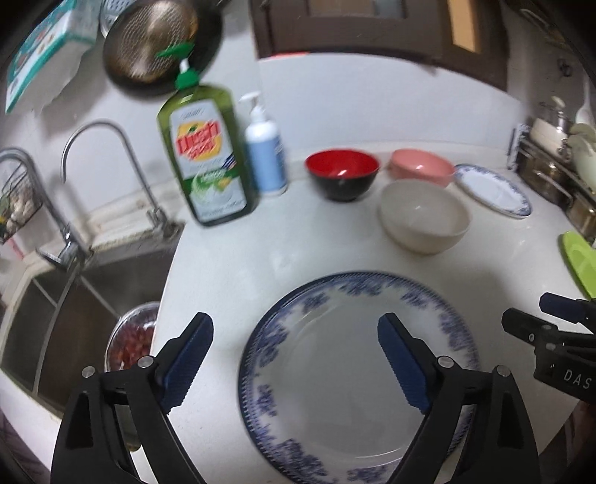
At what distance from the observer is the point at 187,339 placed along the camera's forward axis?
0.08 m

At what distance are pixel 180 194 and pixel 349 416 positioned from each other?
0.42 m

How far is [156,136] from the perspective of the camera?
0.995 ft

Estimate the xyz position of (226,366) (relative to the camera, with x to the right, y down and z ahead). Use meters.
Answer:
(-0.060, 0.099, 0.176)

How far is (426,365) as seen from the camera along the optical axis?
6.6cm

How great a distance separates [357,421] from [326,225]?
231 mm

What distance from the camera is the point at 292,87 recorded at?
294mm

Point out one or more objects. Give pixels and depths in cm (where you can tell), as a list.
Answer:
- sink (74, 298)
- large blue-patterned plate (346, 372): 16.1 cm

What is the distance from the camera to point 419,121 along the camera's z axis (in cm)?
34.8

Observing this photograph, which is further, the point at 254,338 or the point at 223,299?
the point at 223,299

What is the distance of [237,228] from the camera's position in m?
0.32

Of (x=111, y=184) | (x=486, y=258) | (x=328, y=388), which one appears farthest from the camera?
(x=111, y=184)

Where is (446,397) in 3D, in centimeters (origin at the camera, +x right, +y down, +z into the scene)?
(4.7, 4.5, 4.9)

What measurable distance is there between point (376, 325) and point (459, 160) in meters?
0.47

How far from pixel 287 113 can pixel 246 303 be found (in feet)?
0.98

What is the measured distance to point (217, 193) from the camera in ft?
0.94

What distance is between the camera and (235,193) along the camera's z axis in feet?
0.99

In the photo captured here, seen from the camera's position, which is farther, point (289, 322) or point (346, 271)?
point (346, 271)
